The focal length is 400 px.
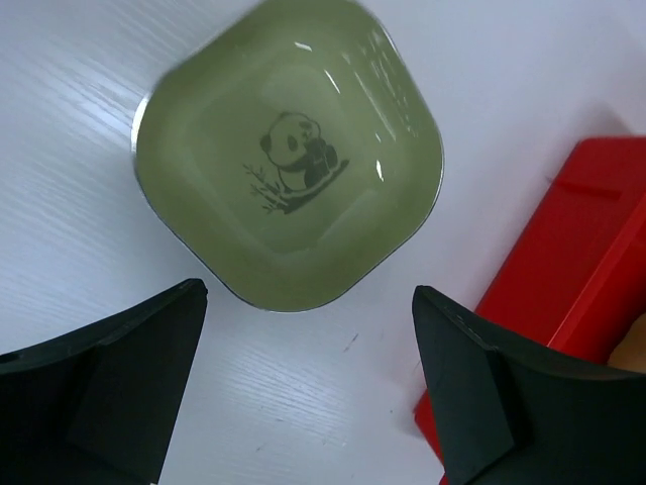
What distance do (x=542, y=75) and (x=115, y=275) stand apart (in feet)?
0.996

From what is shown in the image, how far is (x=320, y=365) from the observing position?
0.284 m

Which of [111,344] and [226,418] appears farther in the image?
[226,418]

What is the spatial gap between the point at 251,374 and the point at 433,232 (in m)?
0.159

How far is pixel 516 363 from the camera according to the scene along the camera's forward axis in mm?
73

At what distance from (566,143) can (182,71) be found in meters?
0.271

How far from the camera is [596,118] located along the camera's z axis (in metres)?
0.295

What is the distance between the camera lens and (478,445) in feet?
0.278

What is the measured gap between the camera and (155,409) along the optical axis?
10.8 centimetres

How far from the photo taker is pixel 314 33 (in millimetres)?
198

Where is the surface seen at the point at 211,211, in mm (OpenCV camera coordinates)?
(-63, -20, 224)

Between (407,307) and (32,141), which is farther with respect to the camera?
(407,307)

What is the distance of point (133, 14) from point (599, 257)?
0.285 m

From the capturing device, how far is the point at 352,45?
20.2 centimetres

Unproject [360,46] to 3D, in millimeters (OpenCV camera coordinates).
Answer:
(19, -102, 202)

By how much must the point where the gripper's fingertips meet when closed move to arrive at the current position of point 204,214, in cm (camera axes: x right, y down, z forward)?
(-6.0, -3.4, 7.1)

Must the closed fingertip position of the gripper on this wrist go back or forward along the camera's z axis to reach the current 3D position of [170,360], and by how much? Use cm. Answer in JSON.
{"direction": "back", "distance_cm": 3.2}

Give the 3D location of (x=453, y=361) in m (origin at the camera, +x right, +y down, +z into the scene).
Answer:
(0.034, 0.030, 0.102)

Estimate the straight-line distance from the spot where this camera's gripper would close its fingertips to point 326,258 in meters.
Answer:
0.098

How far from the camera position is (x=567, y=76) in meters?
0.276

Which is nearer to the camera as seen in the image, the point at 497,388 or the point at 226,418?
the point at 497,388

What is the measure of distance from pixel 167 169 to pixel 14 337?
129 mm

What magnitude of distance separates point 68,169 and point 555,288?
29.2 centimetres

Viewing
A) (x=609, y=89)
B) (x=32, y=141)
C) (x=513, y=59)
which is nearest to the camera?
(x=32, y=141)

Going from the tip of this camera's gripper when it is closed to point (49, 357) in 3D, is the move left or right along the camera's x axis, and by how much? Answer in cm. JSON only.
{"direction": "left", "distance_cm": 4.6}

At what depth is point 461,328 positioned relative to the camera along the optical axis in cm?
9.6

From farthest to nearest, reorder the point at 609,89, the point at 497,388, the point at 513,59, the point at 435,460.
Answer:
the point at 435,460, the point at 609,89, the point at 513,59, the point at 497,388
